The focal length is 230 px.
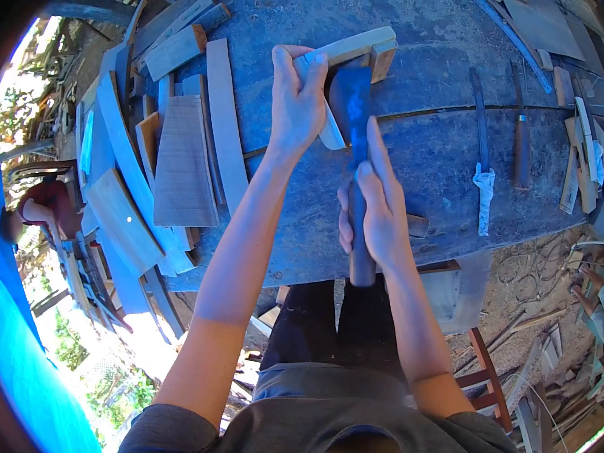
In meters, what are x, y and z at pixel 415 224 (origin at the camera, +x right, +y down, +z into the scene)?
(0.185, -0.004, 0.349)

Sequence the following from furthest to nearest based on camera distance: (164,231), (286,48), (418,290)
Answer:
(164,231) > (418,290) > (286,48)

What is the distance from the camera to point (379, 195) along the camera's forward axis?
8.61 inches

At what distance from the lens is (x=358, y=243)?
0.252m

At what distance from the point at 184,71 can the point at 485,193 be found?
65.3cm

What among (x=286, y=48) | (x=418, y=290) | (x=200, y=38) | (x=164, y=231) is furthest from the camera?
(x=164, y=231)

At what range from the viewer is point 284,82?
0.200 m

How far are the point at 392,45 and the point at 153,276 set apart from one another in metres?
0.727

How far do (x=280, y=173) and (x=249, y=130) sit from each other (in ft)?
0.705

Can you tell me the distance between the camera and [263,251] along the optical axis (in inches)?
9.96

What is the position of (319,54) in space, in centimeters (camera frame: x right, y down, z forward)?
(1.4, -18.4, 19.7)

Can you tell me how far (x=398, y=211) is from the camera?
0.216 metres

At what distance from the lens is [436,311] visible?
596 mm

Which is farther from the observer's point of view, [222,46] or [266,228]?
[222,46]

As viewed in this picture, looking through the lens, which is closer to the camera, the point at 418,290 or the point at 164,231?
the point at 418,290

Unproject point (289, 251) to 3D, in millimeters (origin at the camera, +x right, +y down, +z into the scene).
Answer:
(-25, 48, 448)

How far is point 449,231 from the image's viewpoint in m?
0.357

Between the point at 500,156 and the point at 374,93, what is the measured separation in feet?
0.836

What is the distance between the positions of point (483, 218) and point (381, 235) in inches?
10.64

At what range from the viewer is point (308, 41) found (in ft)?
1.023

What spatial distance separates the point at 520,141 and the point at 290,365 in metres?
0.612

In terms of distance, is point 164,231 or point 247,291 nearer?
point 247,291

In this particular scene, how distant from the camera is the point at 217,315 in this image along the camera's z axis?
0.233m
